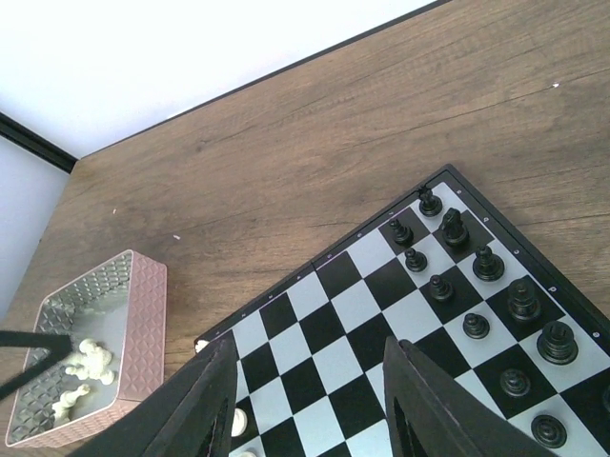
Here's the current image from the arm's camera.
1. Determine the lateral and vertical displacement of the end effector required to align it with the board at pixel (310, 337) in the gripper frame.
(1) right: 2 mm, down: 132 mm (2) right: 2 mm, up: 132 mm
1
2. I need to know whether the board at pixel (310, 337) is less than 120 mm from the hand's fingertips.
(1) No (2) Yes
1
